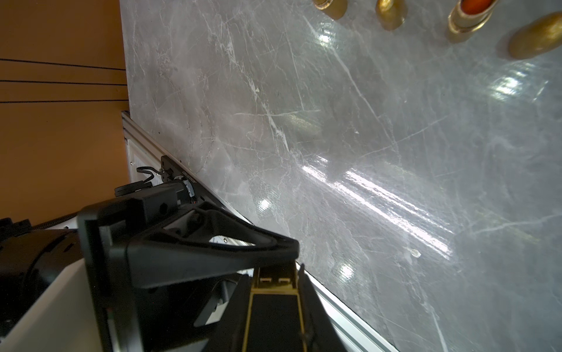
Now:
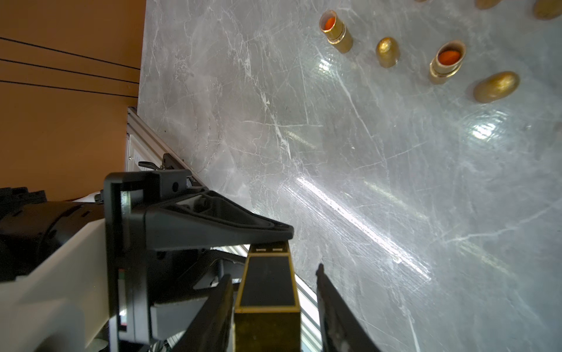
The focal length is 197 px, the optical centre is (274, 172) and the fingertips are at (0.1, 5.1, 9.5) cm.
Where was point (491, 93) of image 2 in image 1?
[535, 45]
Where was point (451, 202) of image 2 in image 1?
[480, 187]
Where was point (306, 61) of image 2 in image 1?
[294, 36]
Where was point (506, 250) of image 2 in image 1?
[552, 240]
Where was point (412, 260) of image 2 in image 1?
[434, 255]
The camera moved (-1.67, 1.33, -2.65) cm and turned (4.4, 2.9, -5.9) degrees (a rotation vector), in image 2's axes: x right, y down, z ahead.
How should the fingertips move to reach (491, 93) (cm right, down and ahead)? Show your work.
In image 1: (535, 45)
Lens distortion: small
Corrected for the turn = (535, 45) rotated by (-4.4, -2.9, 5.9) degrees = (510, 96)
Shift in x = 510 - 491 = 19 px
Pixels from centre = 510 - 274 = 236 px
Depth = (focal length · move right - pixels from centre · move ahead) / shift = (197 · (-1.67) - 236 · (-2.65)) / 19 = (-328.99 - (-625.4)) / 19 = 296.41 / 19 = 15.6 cm
Right of the camera ≈ 17.2 cm
Down from the camera ≈ -5.8 cm
From the fingertips = (right, down, depth) - fingertips = (17.2, -5.8, 15.6) - (0.1, 5.1, 9.5) = (17.1, -10.9, 6.1) cm
If I closed now, would that point be between the fingertips? no
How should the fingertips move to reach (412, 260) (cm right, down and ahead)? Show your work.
In image 1: (434, 255)
Lens distortion: small
Corrected for the turn = (434, 255) rotated by (-4.4, -2.9, 5.9) degrees = (414, 286)
Shift in y = 286 - 260 = 26 px
Pixels from centre = 286 - 172 = 114 px
Depth = (focal length · move down - pixels from centre · move ahead) / shift = (197 · 1.33 - 114 · (-2.65)) / 26 = (262.01 - (-302.1)) / 26 = 564.11 / 26 = 21.7 cm
Right of the camera ≈ 15.2 cm
Down from the camera ≈ 9.1 cm
From the fingertips = (right, down, depth) - fingertips = (15.2, 9.1, 21.7) - (0.1, 5.1, 9.5) = (15.1, 4.0, 12.2) cm
If I closed now, would that point be between the fingertips? no
